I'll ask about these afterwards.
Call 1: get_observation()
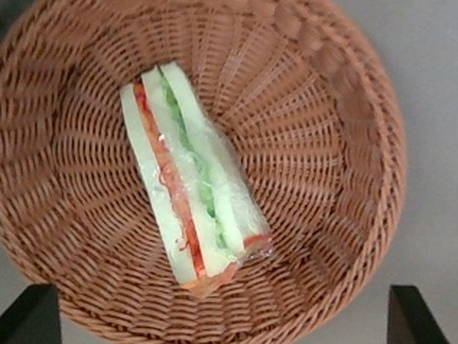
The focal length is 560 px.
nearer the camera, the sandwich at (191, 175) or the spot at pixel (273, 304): The sandwich at (191, 175).
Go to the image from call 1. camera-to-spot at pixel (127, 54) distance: 39.9 cm.
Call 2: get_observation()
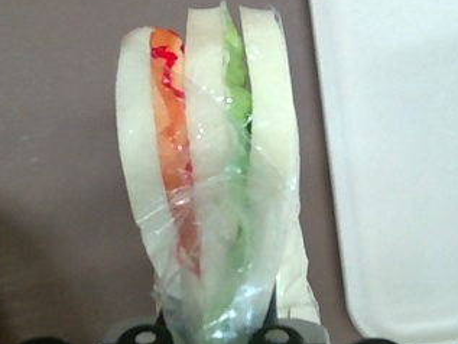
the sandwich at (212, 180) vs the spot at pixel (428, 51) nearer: The sandwich at (212, 180).
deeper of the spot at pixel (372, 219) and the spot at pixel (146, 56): The spot at pixel (372, 219).
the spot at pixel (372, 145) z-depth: 32.1 cm.
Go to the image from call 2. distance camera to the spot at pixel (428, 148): 31.8 cm.
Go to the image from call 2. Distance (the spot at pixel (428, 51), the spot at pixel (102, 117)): 19.6 cm.
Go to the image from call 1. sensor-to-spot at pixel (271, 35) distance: 38.5 cm.
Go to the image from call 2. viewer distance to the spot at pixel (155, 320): 13.8 cm.
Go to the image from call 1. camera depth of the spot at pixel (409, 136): 41.3 cm.
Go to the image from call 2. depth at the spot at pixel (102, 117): 34.0 cm.
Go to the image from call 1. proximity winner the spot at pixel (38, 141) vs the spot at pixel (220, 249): The spot at pixel (220, 249).
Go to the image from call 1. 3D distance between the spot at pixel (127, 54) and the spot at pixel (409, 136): 21.6 cm.
